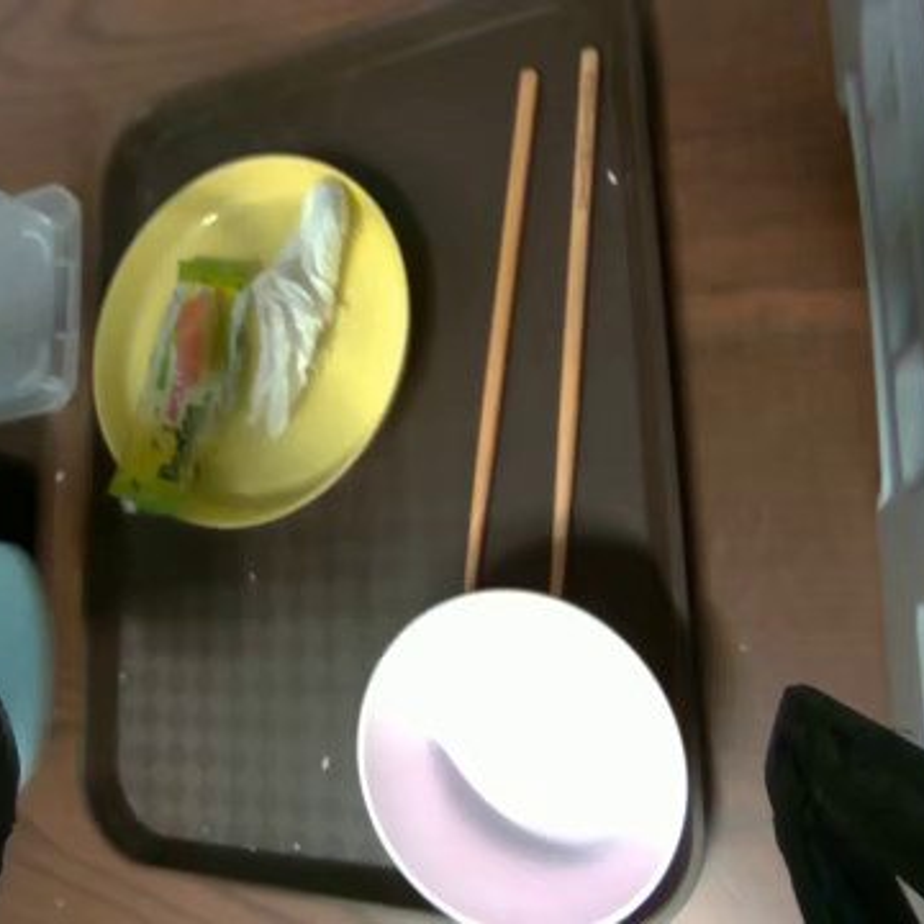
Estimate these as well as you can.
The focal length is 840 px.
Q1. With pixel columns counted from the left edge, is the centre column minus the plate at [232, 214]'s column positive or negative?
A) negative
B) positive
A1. B) positive

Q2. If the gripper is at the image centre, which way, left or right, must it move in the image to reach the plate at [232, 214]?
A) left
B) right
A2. A) left

